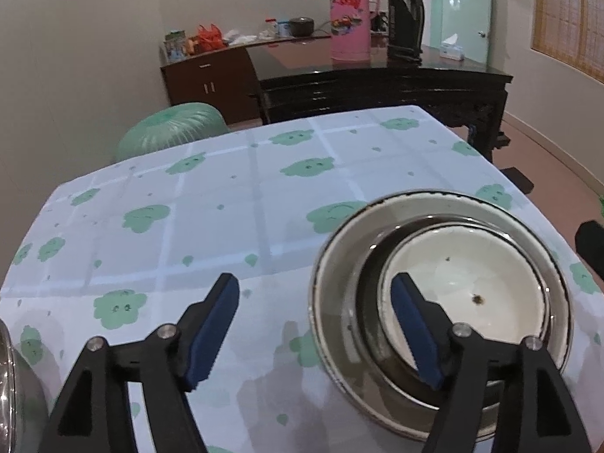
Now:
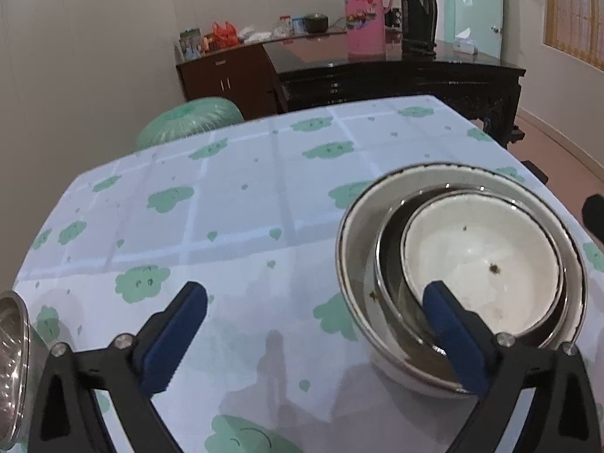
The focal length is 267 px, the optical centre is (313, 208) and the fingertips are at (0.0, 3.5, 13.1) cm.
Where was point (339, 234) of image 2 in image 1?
[316, 263]
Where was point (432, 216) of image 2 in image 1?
[414, 248]
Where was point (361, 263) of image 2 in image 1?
[338, 296]
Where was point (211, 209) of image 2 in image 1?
[187, 231]
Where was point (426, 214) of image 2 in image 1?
[408, 247]
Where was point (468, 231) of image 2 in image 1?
[451, 261]
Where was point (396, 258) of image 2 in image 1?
[373, 295]
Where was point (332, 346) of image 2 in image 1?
[309, 380]
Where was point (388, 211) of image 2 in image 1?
[368, 244]
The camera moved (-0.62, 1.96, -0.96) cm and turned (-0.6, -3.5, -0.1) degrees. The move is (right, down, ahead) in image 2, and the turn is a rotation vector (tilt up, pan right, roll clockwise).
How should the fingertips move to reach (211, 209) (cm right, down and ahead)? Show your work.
Match in image 1: (187, 231)
Lens distortion: too large to triangulate
Depth ≈ 27.4 cm
Right of the camera ≈ -10.9 cm
Down from the camera ≈ 0.1 cm
From the fingertips = (right, down, depth) - fingertips = (-10.9, 0.1, 27.4) - (0.0, 3.5, 13.1) = (-10.9, -3.4, 14.3) cm
Between the fingers? no
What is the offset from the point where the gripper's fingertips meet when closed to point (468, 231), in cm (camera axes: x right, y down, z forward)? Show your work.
Match in image 1: (451, 261)
Lens distortion: too large to triangulate
Depth ≈ 17.1 cm
Right of the camera ≈ 11.4 cm
Down from the camera ≈ 1.6 cm
From the fingertips = (right, down, depth) - fingertips = (11.4, 1.6, 17.1) - (0.0, 3.5, 13.1) = (11.4, -1.9, 4.0) cm
Between the fingers? no
